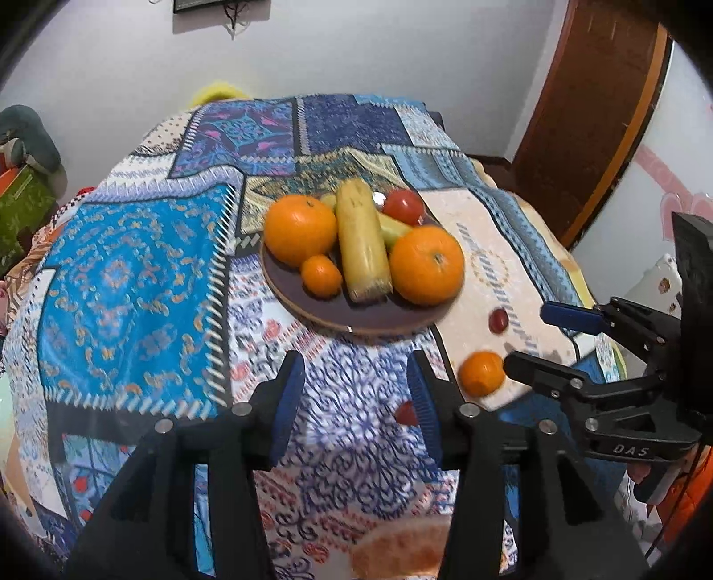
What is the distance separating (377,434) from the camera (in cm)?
16.7

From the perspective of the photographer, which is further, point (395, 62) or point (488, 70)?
point (488, 70)

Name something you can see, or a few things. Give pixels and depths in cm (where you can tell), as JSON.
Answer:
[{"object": "brown door", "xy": [579, 111]}, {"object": "orange sleeve", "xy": [679, 499]}, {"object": "red tomato", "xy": [403, 205], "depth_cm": 26.8}, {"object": "small tangerine", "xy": [321, 275], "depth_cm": 20.7}, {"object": "brown plate", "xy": [356, 328], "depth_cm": 19.2}, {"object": "corn cob", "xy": [362, 241], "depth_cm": 21.1}]

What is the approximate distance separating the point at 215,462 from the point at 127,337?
0.615 feet

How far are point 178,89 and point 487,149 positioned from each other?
2045 millimetres

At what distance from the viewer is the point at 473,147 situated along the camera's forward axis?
1698mm

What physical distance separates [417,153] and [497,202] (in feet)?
0.560

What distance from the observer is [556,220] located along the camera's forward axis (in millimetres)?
1543

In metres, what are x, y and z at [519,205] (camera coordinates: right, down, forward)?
(0.267, -0.135, 0.382)

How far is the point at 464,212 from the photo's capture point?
343 mm

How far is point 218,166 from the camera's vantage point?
0.304 metres

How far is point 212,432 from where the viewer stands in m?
0.063

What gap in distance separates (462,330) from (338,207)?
0.503 feet

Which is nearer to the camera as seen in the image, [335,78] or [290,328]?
[290,328]

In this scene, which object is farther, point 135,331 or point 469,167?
point 469,167

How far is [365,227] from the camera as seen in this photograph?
214 mm

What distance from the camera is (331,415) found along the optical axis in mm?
171

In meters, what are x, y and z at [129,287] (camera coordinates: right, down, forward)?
(-0.209, 0.000, 0.186)
